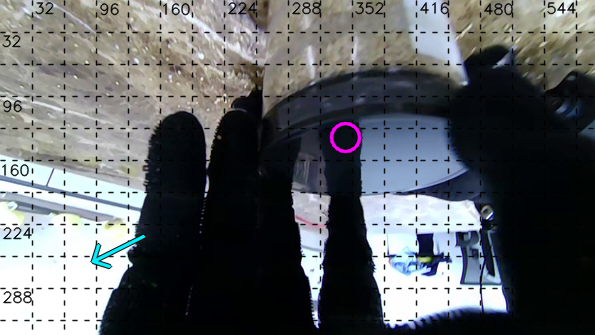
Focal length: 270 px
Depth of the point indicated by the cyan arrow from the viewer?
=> approximately 47.8 cm
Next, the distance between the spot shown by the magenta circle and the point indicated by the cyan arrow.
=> approximately 57.7 cm
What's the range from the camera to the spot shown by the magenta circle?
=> approximately 9.2 cm
